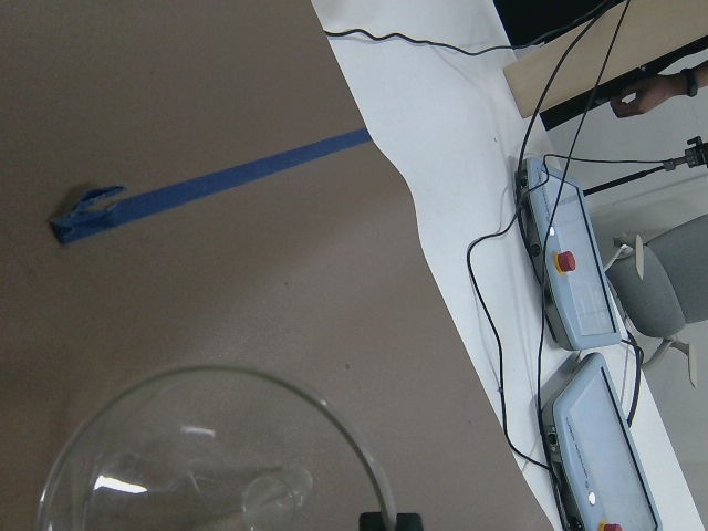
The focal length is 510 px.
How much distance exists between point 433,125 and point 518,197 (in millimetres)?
203

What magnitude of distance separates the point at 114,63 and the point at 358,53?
0.383m

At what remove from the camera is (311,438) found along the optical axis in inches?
10.40

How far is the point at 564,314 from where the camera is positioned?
0.711 metres

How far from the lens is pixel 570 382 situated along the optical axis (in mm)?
710

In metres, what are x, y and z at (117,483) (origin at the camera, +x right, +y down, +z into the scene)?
(-0.089, 0.081, 0.193)

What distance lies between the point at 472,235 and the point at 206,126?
45.4 cm

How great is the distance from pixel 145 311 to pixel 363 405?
135 mm

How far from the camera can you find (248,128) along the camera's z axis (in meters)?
0.282

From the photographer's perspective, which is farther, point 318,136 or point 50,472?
point 318,136

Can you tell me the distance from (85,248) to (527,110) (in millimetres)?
820

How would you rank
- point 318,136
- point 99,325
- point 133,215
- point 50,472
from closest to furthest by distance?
point 50,472 < point 99,325 < point 133,215 < point 318,136

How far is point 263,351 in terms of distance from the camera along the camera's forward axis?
0.253 m

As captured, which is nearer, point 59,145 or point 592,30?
point 59,145

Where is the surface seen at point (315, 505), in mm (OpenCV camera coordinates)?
(-19, 117, 255)

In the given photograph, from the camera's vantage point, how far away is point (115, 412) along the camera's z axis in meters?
0.199

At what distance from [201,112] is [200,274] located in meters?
0.086

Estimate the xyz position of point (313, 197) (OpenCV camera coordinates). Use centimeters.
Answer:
(-2.4, -4.2, 30.7)

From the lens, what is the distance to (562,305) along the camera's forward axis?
2.335ft

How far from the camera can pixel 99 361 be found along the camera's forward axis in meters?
0.197

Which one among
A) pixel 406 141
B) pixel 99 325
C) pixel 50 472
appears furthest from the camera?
pixel 406 141

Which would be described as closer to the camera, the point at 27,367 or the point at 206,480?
the point at 27,367

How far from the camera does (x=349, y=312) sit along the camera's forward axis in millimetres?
304
